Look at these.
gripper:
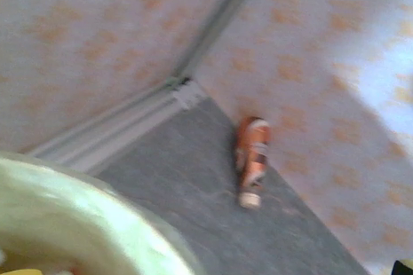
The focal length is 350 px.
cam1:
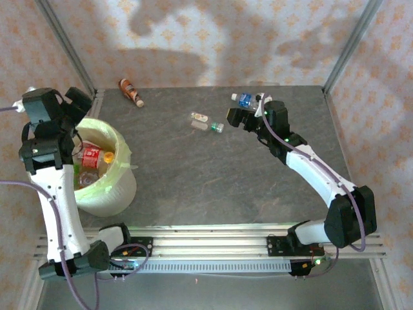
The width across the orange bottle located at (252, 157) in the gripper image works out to 2.2 in.
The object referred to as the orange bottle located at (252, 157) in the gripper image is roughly 6.5 in long.
